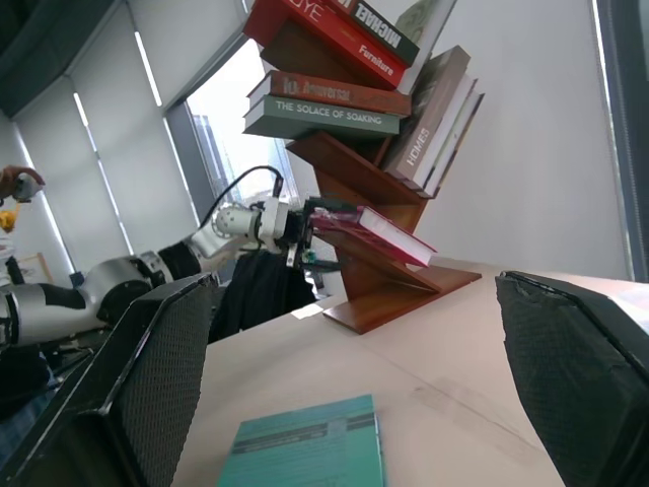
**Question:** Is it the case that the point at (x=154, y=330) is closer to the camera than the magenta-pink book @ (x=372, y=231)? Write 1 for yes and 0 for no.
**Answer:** 1

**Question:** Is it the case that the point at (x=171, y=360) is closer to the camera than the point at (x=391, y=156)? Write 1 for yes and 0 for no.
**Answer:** 1

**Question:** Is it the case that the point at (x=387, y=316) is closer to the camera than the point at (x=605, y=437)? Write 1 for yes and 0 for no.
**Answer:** 0

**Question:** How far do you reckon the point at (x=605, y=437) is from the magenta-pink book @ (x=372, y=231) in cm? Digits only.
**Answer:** 51.7

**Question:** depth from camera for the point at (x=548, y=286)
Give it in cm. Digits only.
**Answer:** 8.0

